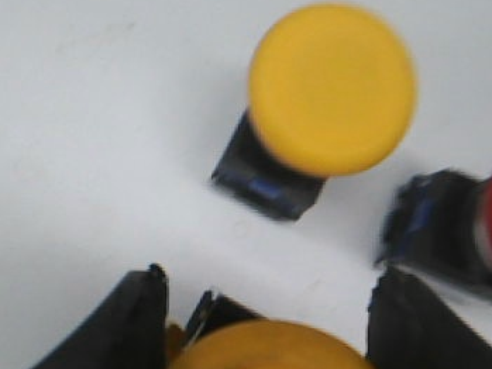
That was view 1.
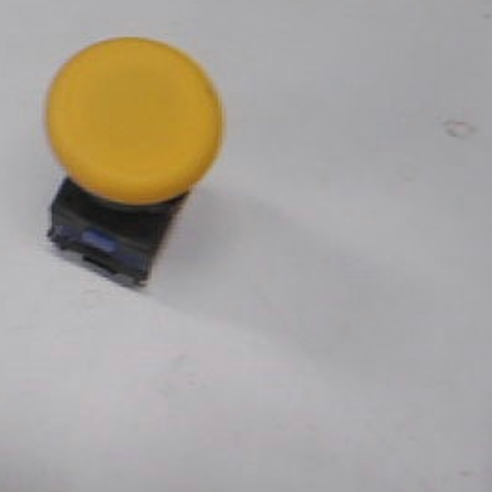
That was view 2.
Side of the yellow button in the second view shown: left.
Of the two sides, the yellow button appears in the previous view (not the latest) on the right.
